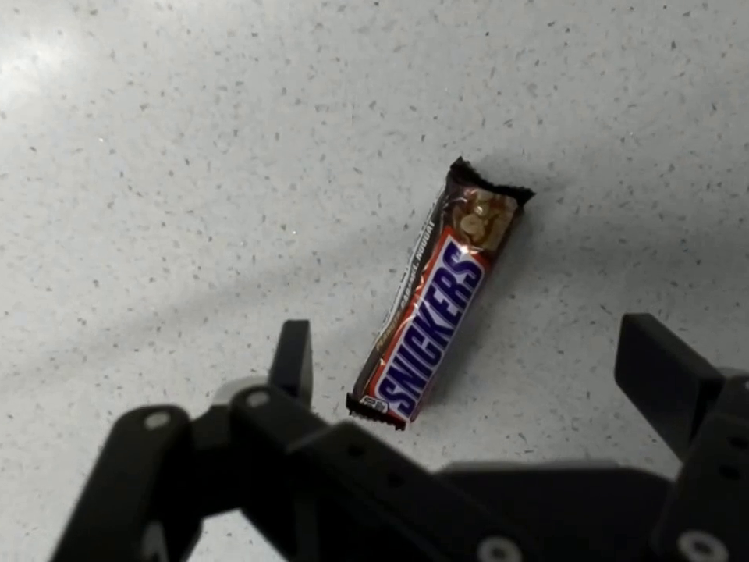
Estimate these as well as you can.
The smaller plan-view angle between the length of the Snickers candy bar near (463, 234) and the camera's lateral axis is 66°.
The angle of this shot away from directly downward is 18°.
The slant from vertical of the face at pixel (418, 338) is 85°.
